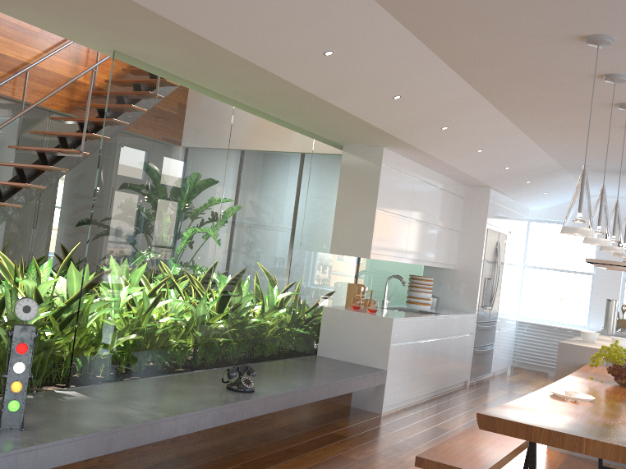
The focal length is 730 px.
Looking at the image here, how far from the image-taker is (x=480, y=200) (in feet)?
27.8

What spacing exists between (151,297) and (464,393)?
4.43 m

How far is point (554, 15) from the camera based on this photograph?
11.3 ft

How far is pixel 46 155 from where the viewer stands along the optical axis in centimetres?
587

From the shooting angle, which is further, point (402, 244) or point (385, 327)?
point (402, 244)

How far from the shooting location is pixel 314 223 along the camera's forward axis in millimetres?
6253

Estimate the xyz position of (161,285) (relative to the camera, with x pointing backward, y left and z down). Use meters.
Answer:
(-4.56, 0.96, 0.32)

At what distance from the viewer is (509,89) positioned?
16.1 feet

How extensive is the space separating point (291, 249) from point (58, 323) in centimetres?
214

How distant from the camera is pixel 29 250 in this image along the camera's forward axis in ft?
21.7

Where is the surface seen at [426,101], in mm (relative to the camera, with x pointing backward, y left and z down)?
(-5084, -788, -925)

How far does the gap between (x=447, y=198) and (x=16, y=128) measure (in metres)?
4.46

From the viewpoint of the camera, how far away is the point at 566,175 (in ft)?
27.8

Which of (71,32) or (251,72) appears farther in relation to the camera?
(251,72)

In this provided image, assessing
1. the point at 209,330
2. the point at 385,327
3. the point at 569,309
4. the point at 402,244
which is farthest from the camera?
the point at 569,309

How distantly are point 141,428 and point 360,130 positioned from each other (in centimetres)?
304

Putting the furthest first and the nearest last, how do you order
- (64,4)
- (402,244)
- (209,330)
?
(402,244) > (209,330) > (64,4)

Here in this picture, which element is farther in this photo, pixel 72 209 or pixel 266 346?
pixel 72 209

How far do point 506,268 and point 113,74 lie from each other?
21.8 feet

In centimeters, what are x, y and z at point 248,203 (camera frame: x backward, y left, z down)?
(-533, 47, -23)

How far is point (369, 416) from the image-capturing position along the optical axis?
604cm

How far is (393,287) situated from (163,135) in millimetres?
4176

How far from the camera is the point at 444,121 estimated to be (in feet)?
18.5
